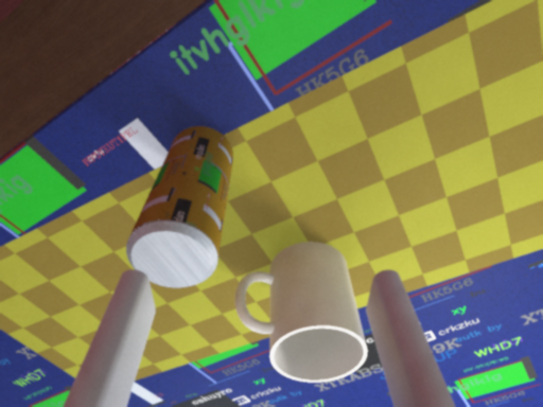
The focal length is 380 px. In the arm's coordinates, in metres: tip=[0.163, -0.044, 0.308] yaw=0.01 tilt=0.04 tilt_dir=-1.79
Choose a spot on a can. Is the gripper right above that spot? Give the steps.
Can: at (185, 211)
Where the gripper would land: (265, 80)
Offset right in the image ~ -0.045 m
Offset up in the image ~ -0.038 m
Image right, in the arm's axes = (cos(yaw), sin(yaw)) = (cos(0.01), sin(0.01)) = (1.000, 0.010)
Image up, in the arm's axes = (-sin(yaw), cos(yaw)) = (-0.010, 1.000)
Move = offset right * image right + offset up * image up = -0.045 * (1.000, 0.010) + (-0.038) * (-0.010, 1.000) = (-0.045, -0.038) m
Target = tip + move = (0.163, -0.044) + (-0.045, -0.038) = (0.118, -0.082) m
Distance to move = sqrt((-0.045)**2 + (-0.038)**2) = 0.059 m
Lined up (within 0.02 m)? 0.059 >= 0.02, so no
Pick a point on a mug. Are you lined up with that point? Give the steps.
Mug: at (308, 304)
Where the gripper would land: (265, 80)
Offset right in the image ~ 0.038 m
Offset up in the image ~ -0.165 m
Image right, in the arm's axes = (cos(yaw), sin(yaw)) = (cos(0.01), sin(0.01)) = (1.000, 0.010)
Image up, in the arm's axes = (-sin(yaw), cos(yaw)) = (-0.010, 1.000)
Move = offset right * image right + offset up * image up = 0.038 * (1.000, 0.010) + (-0.165) * (-0.010, 1.000) = (0.040, -0.165) m
Target = tip + move = (0.163, -0.044) + (0.040, -0.165) = (0.203, -0.209) m
Distance to move = sqrt(0.040**2 + (-0.165)**2) = 0.170 m
Lined up (within 0.02 m)? 0.170 >= 0.02, so no
